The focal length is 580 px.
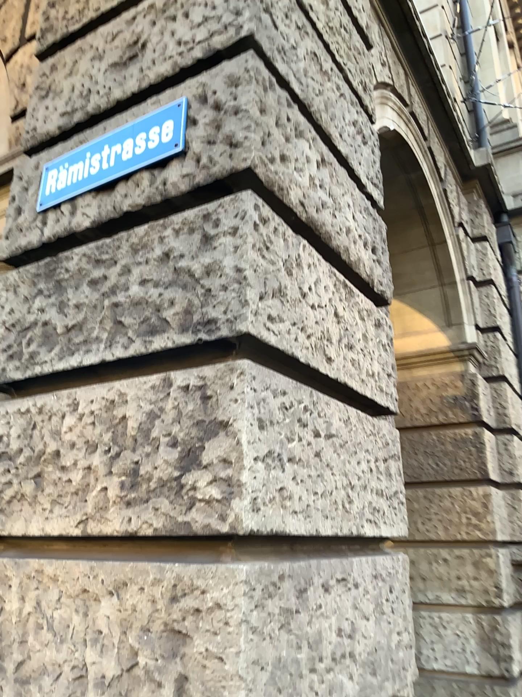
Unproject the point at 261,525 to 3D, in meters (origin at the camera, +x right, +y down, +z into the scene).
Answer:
(0.00, 0.47, 1.47)

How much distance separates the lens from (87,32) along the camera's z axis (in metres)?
2.38

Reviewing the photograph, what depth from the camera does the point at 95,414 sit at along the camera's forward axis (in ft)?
5.71

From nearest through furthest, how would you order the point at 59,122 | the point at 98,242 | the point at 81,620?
1. the point at 81,620
2. the point at 98,242
3. the point at 59,122

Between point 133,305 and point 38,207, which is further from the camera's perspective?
point 38,207

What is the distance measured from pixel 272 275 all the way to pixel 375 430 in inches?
34.4

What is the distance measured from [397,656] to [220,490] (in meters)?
1.12

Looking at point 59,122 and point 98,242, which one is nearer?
point 98,242

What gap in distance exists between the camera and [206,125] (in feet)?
6.00

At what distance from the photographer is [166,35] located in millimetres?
2096

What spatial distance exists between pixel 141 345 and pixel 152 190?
1.76ft

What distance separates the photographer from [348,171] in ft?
8.18

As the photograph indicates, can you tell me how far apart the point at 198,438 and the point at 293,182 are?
3.09 ft

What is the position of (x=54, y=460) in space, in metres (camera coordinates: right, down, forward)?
(-0.64, 0.37, 1.79)

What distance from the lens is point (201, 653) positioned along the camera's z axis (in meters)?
1.33

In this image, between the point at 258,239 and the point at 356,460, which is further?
the point at 356,460

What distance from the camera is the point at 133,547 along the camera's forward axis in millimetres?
1667

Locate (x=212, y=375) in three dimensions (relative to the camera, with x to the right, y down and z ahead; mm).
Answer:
(-129, 93, 1558)

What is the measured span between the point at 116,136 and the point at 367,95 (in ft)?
5.11

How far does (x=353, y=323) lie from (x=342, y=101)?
1.10 m

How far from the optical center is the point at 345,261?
227cm

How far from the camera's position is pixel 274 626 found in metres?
1.40

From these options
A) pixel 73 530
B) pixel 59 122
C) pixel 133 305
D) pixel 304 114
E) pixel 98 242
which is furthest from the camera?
pixel 59 122
